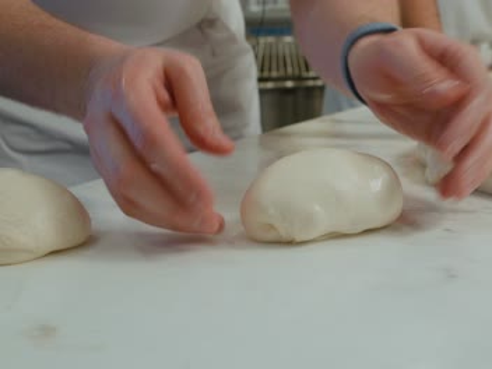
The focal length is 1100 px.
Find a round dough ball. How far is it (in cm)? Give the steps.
Location: (320, 196)
Edge pixels: (241, 208), (400, 183)
Span in pixels = √((400 - 241)² + (208 - 183)²) = 161 px
Actual span ≈ 13.5 cm
Depth = focal length × actual span / span in pixels = 1100 × 13.5 / 161 = 92.2 cm
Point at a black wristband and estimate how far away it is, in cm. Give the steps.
Location: (352, 42)
Edge pixels: (345, 83), (373, 23)
Span in pixels = √((373 - 345)² + (83 - 23)²) = 66 px
Actual span ≈ 6.2 cm
Depth = focal length × actual span / span in pixels = 1100 × 6.2 / 66 = 103.3 cm
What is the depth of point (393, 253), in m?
0.900
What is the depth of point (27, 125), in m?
1.270
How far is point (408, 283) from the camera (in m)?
0.841
